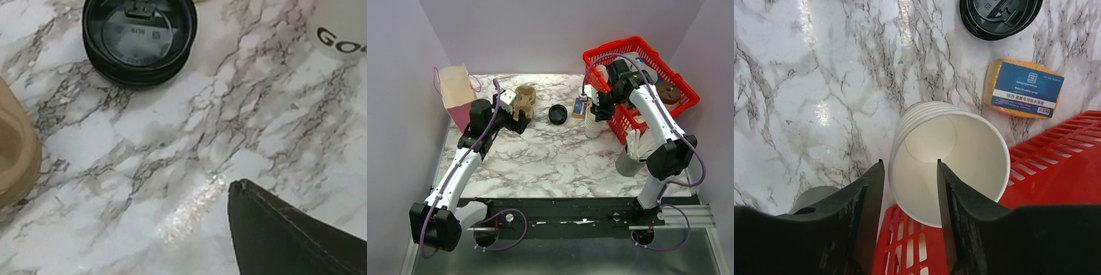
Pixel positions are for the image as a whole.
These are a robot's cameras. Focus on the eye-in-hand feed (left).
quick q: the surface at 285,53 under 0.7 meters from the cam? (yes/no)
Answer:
yes
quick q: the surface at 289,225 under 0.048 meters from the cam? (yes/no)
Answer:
no
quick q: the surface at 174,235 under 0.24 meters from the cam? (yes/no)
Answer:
no
